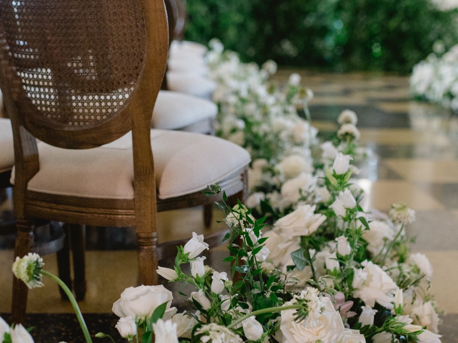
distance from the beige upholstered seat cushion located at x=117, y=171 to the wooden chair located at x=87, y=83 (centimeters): 19
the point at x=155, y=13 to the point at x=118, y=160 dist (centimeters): 34
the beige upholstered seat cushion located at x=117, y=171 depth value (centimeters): 236
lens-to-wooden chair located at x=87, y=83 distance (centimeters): 232
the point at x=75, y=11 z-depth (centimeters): 226
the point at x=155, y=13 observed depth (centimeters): 221
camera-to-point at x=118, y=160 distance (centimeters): 238
